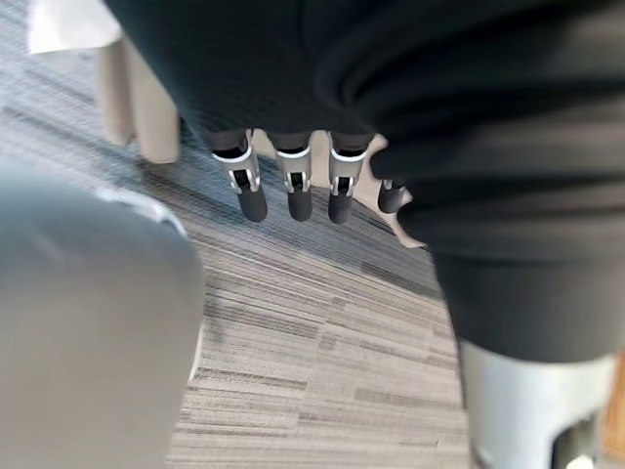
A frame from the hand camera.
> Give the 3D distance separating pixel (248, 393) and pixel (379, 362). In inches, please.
That's roughly 12.8in.
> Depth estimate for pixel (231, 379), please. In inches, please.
Roughly 23.4in from the viewpoint.
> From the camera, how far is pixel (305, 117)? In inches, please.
About 3.4in.
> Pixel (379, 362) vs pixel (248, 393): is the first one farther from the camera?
yes
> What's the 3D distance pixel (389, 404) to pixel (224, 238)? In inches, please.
It comes to 23.1in.
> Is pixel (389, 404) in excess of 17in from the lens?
yes
